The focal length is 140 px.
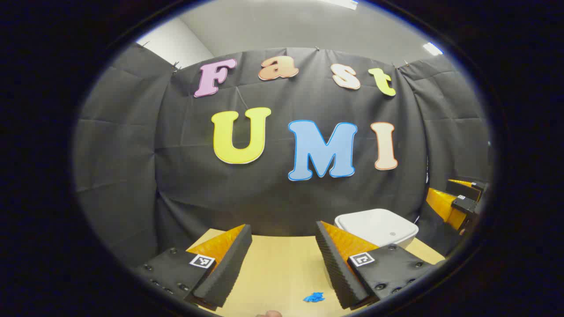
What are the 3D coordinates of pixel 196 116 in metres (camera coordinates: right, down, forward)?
(-0.427, -0.257, 0.575)

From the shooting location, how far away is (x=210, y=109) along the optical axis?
57.4 centimetres

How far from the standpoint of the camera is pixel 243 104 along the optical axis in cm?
56.5

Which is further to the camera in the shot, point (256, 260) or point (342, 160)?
point (342, 160)

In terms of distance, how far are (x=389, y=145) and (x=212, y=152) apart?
80.1 cm

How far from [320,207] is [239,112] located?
59.2cm

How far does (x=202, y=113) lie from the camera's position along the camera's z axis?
574 millimetres

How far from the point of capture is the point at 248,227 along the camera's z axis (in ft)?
0.41

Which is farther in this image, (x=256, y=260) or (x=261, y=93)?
(x=261, y=93)

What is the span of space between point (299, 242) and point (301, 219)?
120 millimetres

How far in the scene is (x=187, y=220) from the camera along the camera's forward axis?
0.60 meters

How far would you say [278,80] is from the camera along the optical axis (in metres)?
0.55

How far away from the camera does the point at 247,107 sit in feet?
1.83

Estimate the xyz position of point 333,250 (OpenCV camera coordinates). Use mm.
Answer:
(37, 73, 78)

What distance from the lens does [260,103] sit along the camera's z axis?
55.5 cm

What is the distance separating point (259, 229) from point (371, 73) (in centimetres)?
109.0

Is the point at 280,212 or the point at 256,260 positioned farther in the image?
the point at 280,212

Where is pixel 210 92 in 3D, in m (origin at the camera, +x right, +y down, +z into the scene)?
(-0.365, -0.400, 0.569)

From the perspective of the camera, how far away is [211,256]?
67 mm

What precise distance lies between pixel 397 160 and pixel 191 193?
1.02m

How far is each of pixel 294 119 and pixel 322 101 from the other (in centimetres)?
16.3
